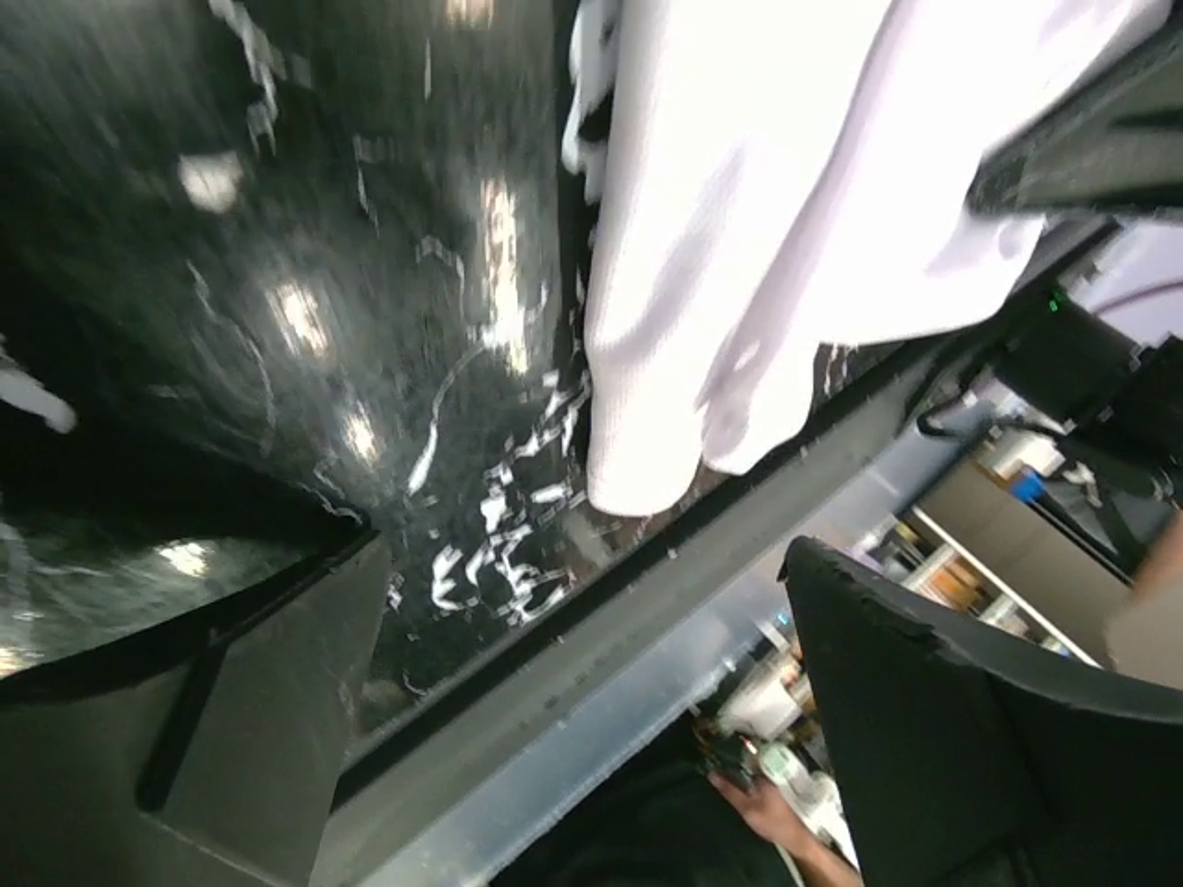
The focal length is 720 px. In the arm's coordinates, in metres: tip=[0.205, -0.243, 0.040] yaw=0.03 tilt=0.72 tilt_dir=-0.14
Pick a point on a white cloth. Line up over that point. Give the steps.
White cloth: at (799, 146)
Spot straight below the gripper: (499, 451)
Error right in the image ≈ 0.060 m
Error up in the image ≈ 0.060 m
Image right, in the arm's axes = (cos(yaw), sin(yaw)) = (cos(0.03), sin(0.03)) = (1.000, 0.030)
Image up, in the arm's axes = (-sin(yaw), cos(yaw)) = (-0.030, 1.000)
Move = error right × image right + error up × image up = 0.060 × (1.000, 0.030) + 0.060 × (-0.030, 1.000) = (0.058, 0.062) m
Target = tip + move = (0.205, -0.243) + (0.058, 0.062) = (0.263, -0.181) m
Length of the move = √(0.058² + 0.062²) = 0.085 m
Lined up already (within 0.02 m)? 0.085 ≥ 0.02, so no
